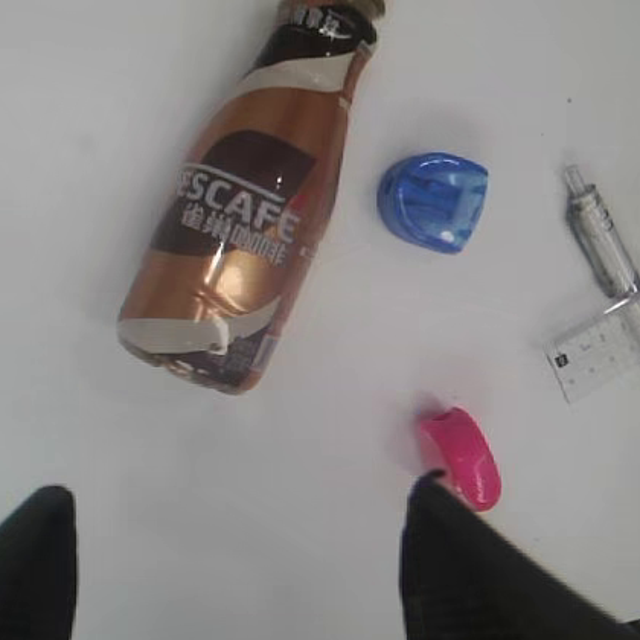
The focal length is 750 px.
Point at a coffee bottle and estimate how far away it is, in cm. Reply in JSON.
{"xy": [233, 246], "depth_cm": 24.8}
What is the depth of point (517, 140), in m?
0.313
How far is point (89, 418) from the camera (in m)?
0.308
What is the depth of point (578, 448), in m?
0.340
